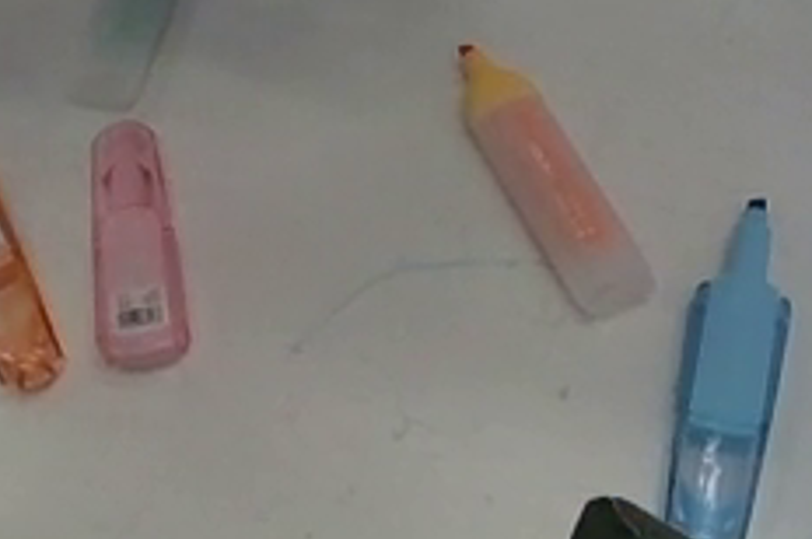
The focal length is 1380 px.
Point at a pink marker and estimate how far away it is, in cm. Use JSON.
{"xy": [141, 320], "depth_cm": 39.6}
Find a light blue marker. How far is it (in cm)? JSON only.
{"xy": [740, 316], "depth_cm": 37.6}
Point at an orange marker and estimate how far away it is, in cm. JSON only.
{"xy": [561, 204], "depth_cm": 39.9}
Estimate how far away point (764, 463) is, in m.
0.368
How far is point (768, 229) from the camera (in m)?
0.392
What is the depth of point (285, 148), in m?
0.433
